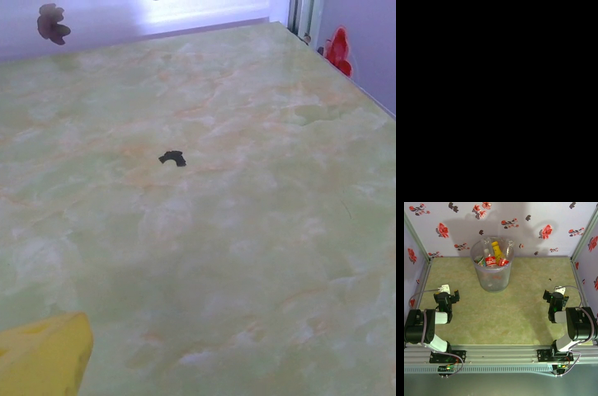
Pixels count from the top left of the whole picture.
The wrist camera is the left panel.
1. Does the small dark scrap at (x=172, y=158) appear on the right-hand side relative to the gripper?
no
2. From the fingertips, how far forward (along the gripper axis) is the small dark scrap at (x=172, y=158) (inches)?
6.4 inches from the fingertips.
